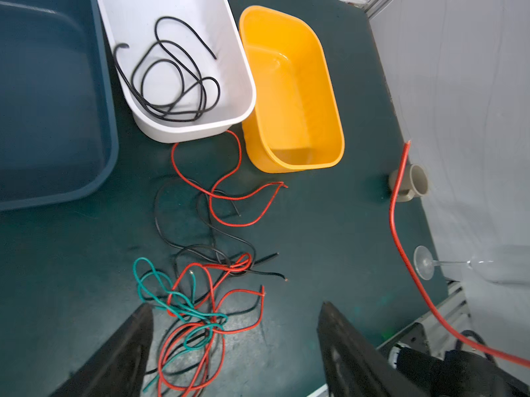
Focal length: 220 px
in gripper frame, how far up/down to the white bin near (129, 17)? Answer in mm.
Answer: Up: 152 mm.
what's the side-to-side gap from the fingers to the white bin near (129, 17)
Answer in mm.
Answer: Left: 140 mm.
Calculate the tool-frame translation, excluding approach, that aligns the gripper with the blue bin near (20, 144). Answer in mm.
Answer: Left: 220 mm and up: 25 mm.
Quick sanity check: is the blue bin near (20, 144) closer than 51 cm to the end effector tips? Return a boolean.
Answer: True
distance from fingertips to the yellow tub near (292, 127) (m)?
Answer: 0.37 m.
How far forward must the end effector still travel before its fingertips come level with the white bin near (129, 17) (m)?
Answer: 0.32 m.
